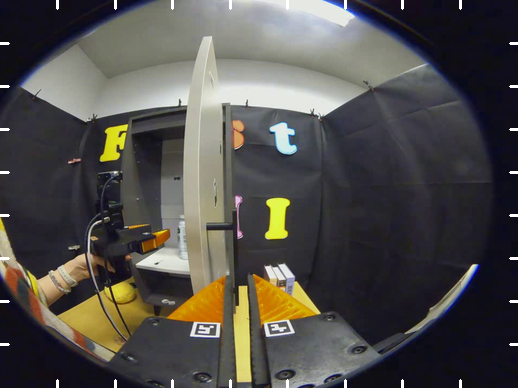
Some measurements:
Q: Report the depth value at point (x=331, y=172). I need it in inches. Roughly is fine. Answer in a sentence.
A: From where the picture was taken, point (x=331, y=172) is about 45 inches away.
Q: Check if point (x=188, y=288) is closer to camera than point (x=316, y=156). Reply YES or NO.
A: YES.
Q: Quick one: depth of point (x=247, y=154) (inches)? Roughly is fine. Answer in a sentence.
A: From the viewpoint of this photo, point (x=247, y=154) is 42 inches away.
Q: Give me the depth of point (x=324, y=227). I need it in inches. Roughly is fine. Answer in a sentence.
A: Measured from the camera, point (x=324, y=227) is 45 inches away.
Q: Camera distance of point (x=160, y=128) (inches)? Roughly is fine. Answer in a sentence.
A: The estimated depth of point (x=160, y=128) from the camera is 20 inches.
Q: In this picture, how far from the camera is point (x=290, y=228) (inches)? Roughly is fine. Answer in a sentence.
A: In this image, the depth of point (x=290, y=228) is roughly 44 inches.
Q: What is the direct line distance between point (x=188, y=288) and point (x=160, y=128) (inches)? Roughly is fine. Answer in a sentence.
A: The vector from point (x=188, y=288) to point (x=160, y=128) has a length of 31 inches.
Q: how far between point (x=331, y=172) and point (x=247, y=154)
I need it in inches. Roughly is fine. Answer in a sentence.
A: The distance separating point (x=331, y=172) and point (x=247, y=154) is roughly 24 inches.
